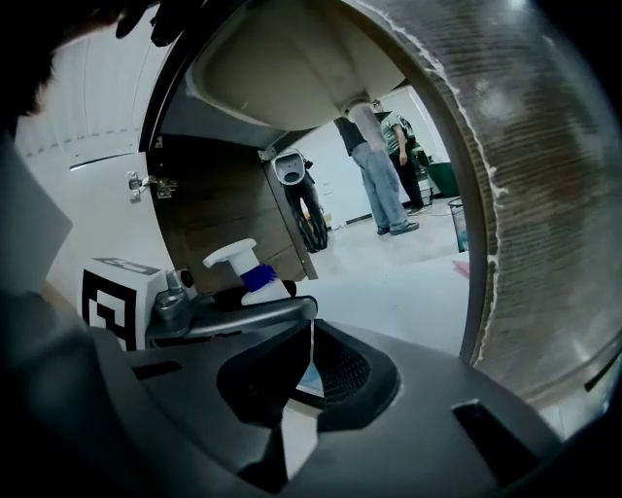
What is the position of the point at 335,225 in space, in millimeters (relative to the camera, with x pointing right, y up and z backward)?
(573, 567, -3529)

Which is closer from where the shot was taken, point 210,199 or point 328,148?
point 210,199

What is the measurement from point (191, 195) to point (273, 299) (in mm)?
328

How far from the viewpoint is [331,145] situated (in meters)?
3.109

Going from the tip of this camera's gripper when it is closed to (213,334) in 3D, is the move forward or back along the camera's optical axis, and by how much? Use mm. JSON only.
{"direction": "back", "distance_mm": 31}

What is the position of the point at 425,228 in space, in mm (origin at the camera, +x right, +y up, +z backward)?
(980, 178, -1095)

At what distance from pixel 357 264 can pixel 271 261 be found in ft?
2.335

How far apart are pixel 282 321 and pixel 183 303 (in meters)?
0.086

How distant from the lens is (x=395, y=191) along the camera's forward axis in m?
1.166

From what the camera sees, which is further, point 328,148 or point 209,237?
point 328,148

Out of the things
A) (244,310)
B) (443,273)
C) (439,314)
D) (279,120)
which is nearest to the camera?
(244,310)

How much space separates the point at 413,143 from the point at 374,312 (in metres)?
2.390

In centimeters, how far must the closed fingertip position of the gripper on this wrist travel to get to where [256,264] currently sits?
6.0

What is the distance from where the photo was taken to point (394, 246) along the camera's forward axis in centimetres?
101.0

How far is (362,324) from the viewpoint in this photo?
208mm

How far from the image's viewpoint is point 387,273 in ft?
1.004

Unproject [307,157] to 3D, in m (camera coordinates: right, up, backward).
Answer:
(-0.117, 2.366, -3.468)

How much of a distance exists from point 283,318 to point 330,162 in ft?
12.576

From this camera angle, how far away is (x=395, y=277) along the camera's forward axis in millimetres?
282

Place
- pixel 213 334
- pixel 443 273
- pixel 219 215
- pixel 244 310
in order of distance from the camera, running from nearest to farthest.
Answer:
1. pixel 213 334
2. pixel 244 310
3. pixel 443 273
4. pixel 219 215

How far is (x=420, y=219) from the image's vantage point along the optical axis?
1.394 m

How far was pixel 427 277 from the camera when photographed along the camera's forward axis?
0.233 metres

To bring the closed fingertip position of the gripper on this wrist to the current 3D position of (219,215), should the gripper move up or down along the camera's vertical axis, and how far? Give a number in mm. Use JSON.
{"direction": "up", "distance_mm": 135}

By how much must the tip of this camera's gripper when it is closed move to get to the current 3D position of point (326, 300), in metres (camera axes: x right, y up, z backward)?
(0.038, -0.061, -0.210)

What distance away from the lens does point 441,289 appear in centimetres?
19.0

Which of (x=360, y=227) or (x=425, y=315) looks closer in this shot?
(x=425, y=315)

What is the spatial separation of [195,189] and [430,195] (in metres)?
2.897
